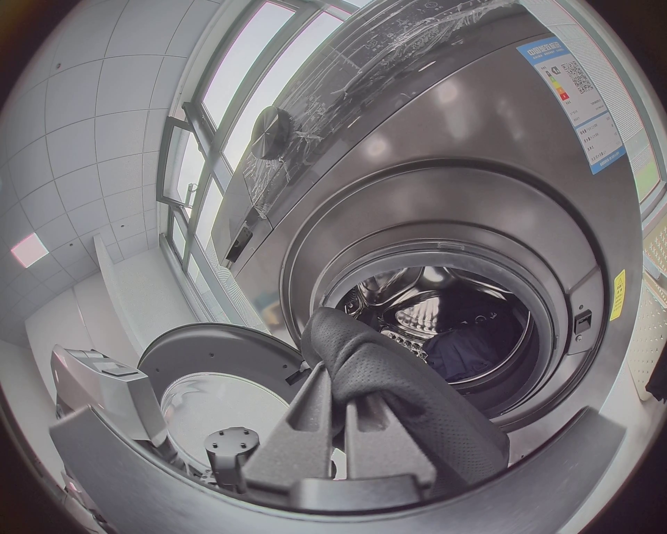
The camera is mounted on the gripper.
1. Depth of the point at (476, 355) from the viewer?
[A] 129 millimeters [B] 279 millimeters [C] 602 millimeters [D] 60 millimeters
B
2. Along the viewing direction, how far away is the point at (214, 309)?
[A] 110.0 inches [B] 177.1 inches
A
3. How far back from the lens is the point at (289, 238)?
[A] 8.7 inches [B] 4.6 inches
A
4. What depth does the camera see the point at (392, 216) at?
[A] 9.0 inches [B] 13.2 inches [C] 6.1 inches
C
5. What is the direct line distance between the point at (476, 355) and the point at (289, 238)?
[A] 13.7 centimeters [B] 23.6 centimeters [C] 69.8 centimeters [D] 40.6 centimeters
D
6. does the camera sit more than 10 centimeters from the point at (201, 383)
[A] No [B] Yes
B
